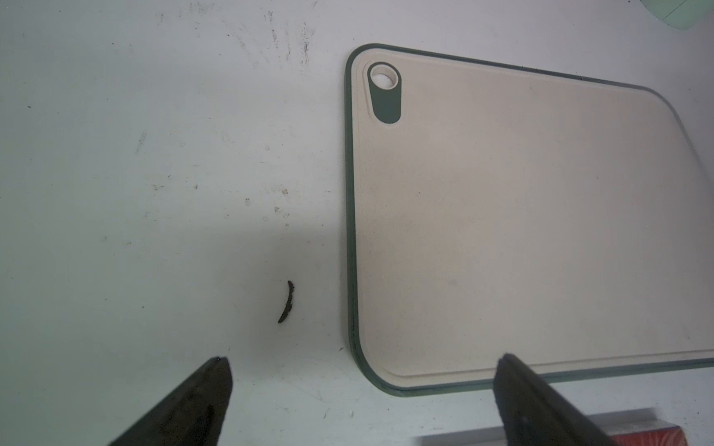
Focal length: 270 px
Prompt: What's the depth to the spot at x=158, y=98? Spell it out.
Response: twenty-two centimetres

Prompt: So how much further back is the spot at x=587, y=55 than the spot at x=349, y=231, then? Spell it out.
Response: twelve centimetres

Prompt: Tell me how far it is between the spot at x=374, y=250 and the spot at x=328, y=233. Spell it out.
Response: four centimetres

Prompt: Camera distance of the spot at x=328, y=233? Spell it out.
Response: twenty-one centimetres

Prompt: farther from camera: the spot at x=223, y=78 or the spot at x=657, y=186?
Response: the spot at x=657, y=186

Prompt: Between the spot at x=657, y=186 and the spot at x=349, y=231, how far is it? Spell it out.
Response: thirty-three centimetres

